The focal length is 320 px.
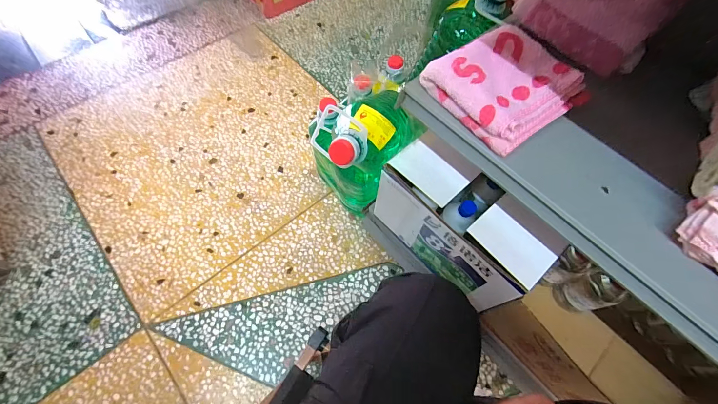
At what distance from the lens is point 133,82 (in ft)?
3.771

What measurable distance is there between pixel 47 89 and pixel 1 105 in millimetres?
139

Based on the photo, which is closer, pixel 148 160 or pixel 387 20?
pixel 148 160

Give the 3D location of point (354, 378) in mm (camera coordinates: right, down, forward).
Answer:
(-5, 191, 344)

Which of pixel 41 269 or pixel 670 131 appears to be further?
pixel 41 269

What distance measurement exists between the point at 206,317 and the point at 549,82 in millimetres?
870

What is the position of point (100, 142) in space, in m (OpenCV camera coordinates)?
(-0.838, -0.194, 1.030)

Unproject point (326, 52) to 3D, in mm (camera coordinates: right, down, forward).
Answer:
(-131, -593, 1263)

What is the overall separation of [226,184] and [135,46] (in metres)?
0.759

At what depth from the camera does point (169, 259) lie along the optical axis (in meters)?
0.863

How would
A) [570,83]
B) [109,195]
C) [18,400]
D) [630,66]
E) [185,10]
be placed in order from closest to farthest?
[570,83] < [630,66] < [18,400] < [109,195] < [185,10]

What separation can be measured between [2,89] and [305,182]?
1.134 metres

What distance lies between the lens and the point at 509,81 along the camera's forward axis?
0.429 m

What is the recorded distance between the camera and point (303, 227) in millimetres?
922

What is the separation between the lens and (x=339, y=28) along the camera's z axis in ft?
4.354

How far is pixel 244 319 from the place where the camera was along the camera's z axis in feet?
2.631

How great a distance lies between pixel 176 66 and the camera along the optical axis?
1.210 meters

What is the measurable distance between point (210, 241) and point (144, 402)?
15.18 inches

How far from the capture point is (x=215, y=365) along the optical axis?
2.469ft

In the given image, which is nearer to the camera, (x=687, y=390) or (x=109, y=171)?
(x=687, y=390)

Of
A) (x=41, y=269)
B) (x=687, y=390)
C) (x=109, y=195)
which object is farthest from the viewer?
(x=109, y=195)

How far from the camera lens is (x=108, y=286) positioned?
825mm

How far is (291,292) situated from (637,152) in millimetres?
789
